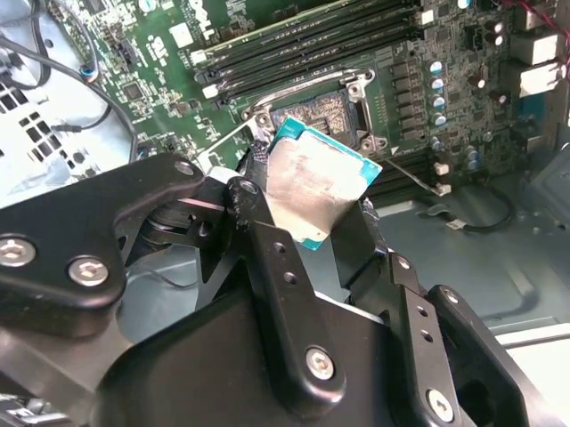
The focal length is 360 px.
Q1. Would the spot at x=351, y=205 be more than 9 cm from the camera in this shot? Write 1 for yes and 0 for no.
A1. 1

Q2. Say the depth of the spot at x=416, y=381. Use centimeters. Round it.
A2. 7 cm

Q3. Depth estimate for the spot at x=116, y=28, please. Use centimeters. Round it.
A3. 24 cm

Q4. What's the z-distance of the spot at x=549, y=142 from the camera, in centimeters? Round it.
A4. 25 cm

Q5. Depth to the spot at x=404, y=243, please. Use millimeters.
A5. 285 mm

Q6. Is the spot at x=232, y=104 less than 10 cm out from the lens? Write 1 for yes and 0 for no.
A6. 0

